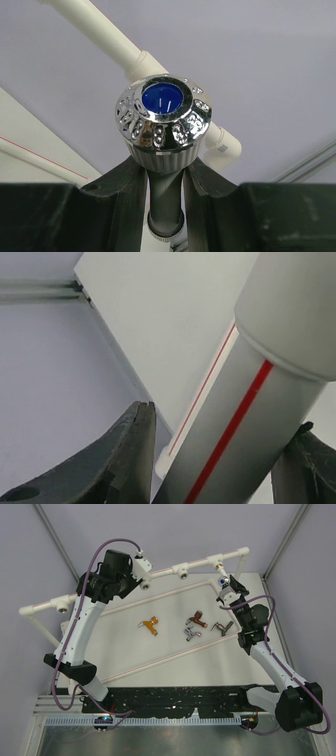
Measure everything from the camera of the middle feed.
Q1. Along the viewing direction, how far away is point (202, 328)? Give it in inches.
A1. Maybe 22.8 in.

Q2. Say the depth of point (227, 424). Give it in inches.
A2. Roughly 4.2 in from the viewpoint.

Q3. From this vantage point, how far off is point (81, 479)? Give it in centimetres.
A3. Roughly 8.2 cm.

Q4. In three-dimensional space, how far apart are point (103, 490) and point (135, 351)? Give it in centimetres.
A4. Straight line: 60.5 cm.

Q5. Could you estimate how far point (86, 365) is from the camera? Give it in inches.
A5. Estimated at 28.3 in.

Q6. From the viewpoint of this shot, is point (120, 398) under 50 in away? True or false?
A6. true

